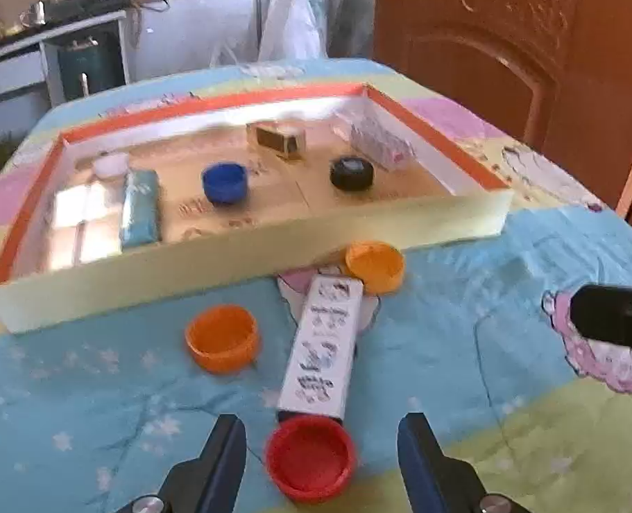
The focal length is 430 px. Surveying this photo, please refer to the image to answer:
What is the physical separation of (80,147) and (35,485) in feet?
1.025

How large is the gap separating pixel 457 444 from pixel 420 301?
0.257ft

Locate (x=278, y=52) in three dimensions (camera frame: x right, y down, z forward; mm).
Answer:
(-139, -761, 1448)

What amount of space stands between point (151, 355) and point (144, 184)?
134mm

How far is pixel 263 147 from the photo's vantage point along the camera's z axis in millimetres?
330

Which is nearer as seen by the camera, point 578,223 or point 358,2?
point 578,223

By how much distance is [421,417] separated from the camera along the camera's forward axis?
0.359 feet

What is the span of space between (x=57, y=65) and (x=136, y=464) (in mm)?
1794

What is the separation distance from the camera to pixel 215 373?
0.169 meters

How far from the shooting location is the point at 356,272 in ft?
0.679

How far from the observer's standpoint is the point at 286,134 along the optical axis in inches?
12.05

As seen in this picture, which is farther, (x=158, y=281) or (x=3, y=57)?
(x=3, y=57)

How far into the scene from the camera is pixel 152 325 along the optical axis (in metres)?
0.191

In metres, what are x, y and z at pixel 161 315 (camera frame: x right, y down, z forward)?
(-0.075, 0.027, 0.196)

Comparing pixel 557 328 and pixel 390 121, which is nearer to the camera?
pixel 557 328

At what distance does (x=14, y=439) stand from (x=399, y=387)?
0.549 feet

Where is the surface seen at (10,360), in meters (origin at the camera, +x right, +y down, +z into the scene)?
(-0.154, 0.046, 0.169)

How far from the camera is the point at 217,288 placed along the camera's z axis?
0.212 meters

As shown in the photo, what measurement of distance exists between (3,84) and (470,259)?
1793mm

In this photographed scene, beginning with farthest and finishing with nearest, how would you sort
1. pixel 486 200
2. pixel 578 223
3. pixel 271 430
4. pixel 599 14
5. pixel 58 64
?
pixel 58 64 > pixel 599 14 > pixel 578 223 > pixel 486 200 > pixel 271 430

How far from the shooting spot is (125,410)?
0.504ft

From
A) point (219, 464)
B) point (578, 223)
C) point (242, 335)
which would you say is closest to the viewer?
point (219, 464)

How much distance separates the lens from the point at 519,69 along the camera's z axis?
0.650 m
